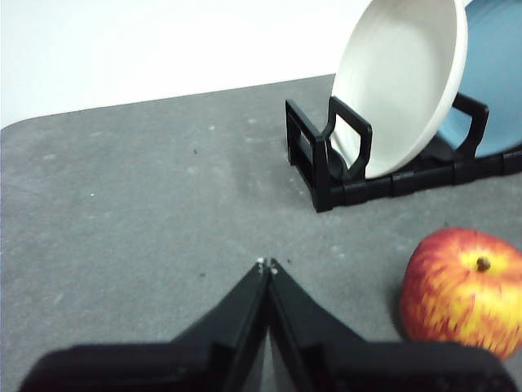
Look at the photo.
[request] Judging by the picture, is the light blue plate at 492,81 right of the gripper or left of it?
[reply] right
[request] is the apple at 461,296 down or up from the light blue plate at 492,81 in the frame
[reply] down
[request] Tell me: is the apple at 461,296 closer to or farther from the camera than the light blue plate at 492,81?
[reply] closer
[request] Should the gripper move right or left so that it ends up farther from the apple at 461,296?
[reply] left
